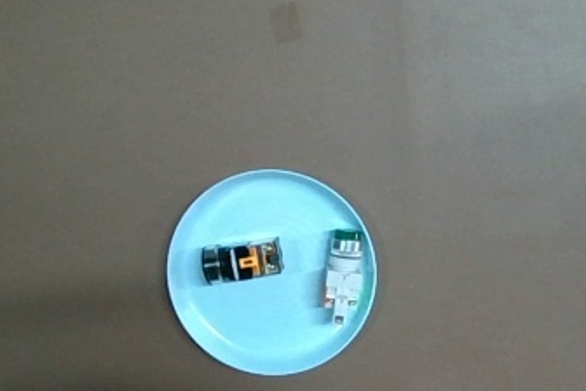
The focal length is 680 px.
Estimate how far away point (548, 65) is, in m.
0.572
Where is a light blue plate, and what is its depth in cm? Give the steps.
Position in the image: (269, 327)
Edge pixels: (168, 272), (375, 272)
Apparent size = 375 − 168 = 207 px
Real size ≈ 18.5 cm
Distance = focal length × real size ÷ apparent size = 680 × 18.5 ÷ 207 = 60.8 cm
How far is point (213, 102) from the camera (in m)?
0.585
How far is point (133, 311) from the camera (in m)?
0.624
